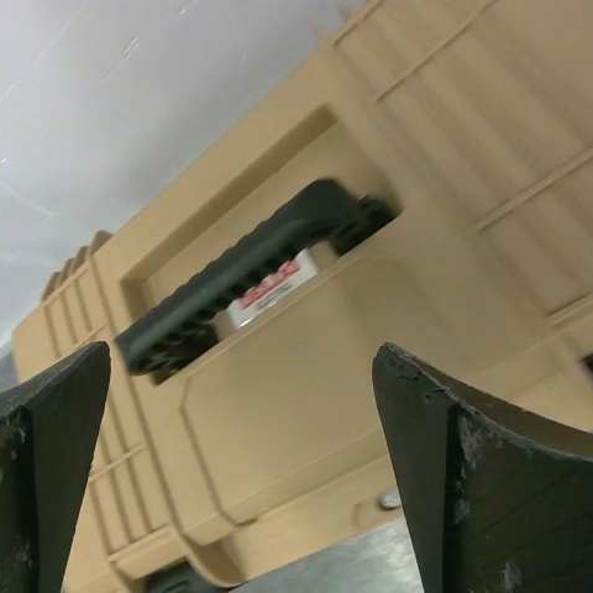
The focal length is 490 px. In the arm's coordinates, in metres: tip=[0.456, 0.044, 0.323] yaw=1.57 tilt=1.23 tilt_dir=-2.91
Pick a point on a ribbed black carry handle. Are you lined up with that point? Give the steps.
Ribbed black carry handle: at (167, 339)
Going straight down, the gripper lands at: (348, 380)
Error right in the picture ≈ -0.072 m
Error up in the picture ≈ 0.020 m
Picture right, in the arm's axes = (cos(yaw), sin(yaw)) = (cos(1.57), sin(1.57)) = (0.001, 1.000)
Picture up, in the arm's axes = (-sin(yaw), cos(yaw)) = (-1.000, 0.001)
Move = error right × picture right + error up × picture up = -0.072 × (0.001, 1.000) + 0.020 × (-1.000, 0.001) = (-0.020, -0.072) m
Target = tip + move = (0.456, 0.044) + (-0.020, -0.072) = (0.436, -0.028) m
Distance to move = √((-0.020)² + (-0.072)²) = 0.075 m
Lined up (within 0.02 m)? 0.075 ≥ 0.02, so no
